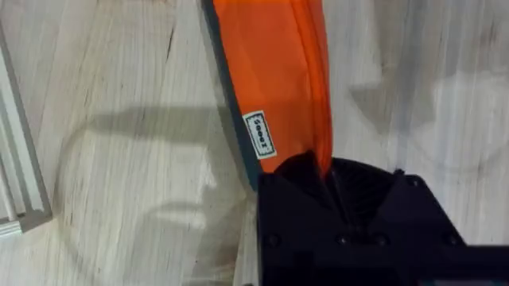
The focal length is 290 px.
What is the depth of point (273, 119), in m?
0.20
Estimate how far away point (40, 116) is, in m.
0.25
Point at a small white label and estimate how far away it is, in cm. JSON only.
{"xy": [260, 136], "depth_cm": 20.9}
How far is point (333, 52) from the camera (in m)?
0.29
